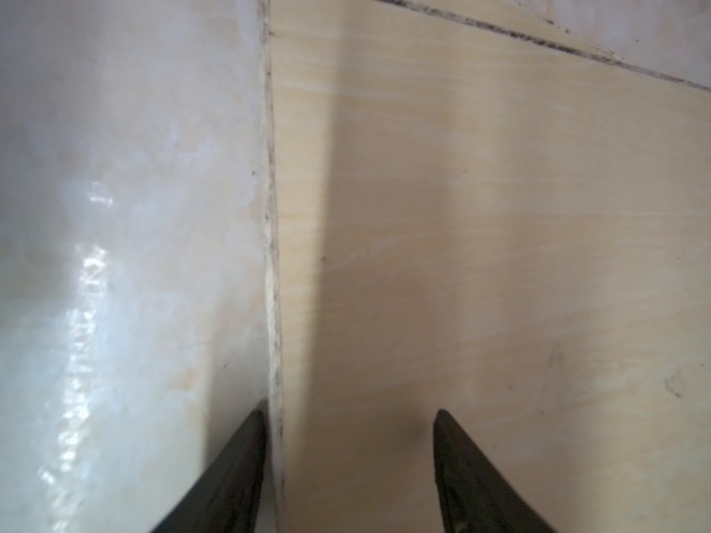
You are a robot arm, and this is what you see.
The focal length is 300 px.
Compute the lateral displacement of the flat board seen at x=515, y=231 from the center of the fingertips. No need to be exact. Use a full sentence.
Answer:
In the left-right direction, the flat board seen at x=515, y=231 is displaced from the claw by 3 inches to the right.
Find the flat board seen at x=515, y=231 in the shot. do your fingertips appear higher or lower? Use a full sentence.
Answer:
The fingertips are lower in the shot.
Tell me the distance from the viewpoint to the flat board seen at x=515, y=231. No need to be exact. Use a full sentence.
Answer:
The distance from the camera to the flat board seen at x=515, y=231 is 5 inches.
